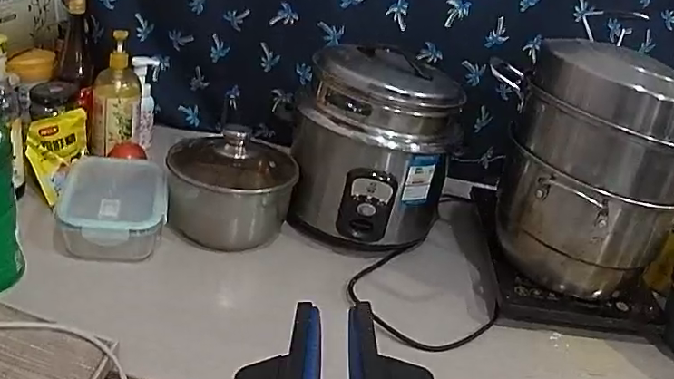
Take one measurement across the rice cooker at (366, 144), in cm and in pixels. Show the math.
Actual size ≈ 22.9 cm
Edges: (295, 123), (446, 169)
Size in the image = √((446 - 295)² + (169 - 123)²) = 158 px
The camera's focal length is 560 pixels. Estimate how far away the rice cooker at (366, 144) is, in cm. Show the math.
Distance from the camera = focal length × actual size / size in the image = 560 × 22.9 / 158 = 81.2 cm
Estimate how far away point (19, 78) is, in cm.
79.3
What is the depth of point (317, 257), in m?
0.803
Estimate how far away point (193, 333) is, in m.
0.612
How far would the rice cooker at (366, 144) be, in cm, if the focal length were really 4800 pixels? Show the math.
Distance from the camera = focal length × actual size / size in the image = 4800 × 22.9 / 158 = 695.7 cm
